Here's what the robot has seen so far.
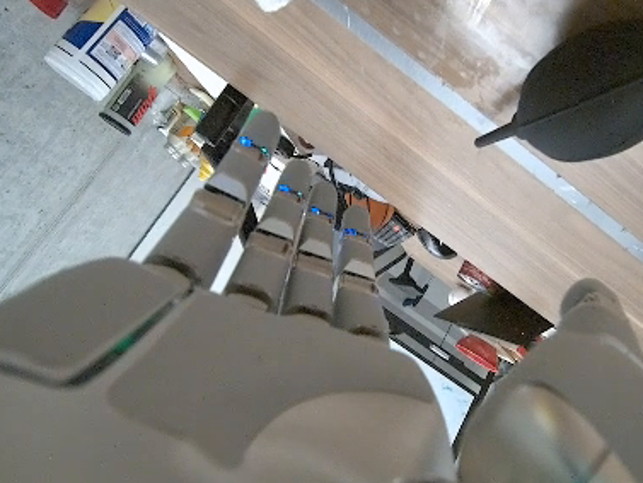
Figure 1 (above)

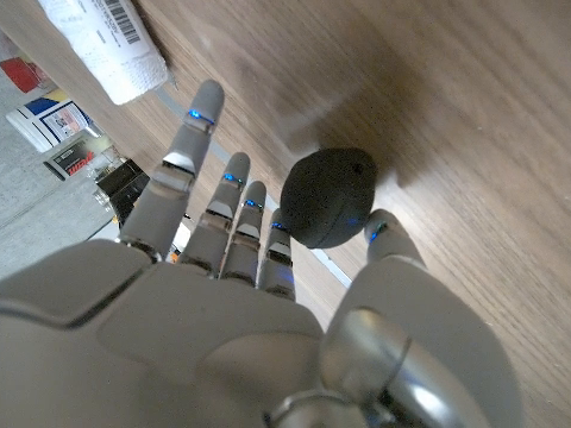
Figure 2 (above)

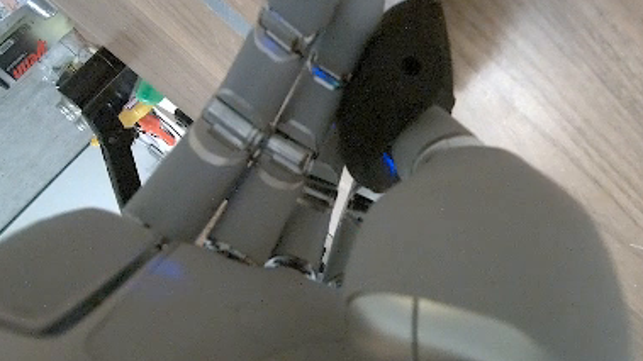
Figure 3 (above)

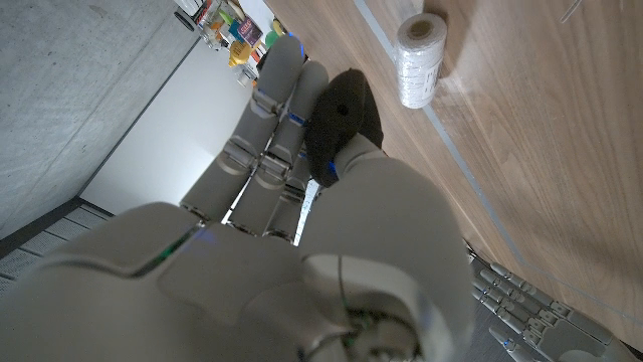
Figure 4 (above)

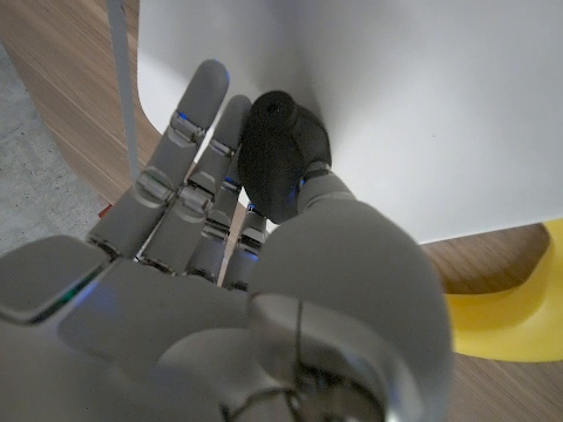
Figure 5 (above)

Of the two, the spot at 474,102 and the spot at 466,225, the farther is the spot at 466,225.
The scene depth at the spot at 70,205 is 70.4 cm.
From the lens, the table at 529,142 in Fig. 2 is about 9.9 cm away.
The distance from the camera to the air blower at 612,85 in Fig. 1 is 12.2 cm.
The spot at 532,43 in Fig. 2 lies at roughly 8.3 cm from the camera.
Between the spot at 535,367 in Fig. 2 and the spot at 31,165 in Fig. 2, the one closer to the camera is the spot at 535,367 in Fig. 2.
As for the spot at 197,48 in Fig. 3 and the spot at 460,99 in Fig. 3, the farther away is the spot at 197,48 in Fig. 3.
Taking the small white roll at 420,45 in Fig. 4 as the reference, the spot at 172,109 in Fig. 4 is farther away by 169.2 cm.
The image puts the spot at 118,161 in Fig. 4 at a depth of 187.8 cm.
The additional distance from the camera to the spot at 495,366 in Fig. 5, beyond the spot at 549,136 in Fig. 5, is 13.8 cm.
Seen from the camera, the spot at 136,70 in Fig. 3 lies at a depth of 45.7 cm.
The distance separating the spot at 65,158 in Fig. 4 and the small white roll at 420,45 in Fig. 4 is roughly 182.1 cm.
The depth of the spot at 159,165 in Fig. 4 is 199.3 cm.
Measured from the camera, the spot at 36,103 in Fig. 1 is 105.6 cm away.
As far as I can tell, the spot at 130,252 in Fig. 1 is 218.4 cm from the camera.
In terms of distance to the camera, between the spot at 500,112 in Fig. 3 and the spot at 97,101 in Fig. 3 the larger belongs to the spot at 97,101 in Fig. 3.
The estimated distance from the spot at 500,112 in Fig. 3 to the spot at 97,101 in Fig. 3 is 73.6 cm.
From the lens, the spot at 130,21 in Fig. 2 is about 18.0 cm away.
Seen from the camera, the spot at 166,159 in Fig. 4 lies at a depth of 199.7 cm.
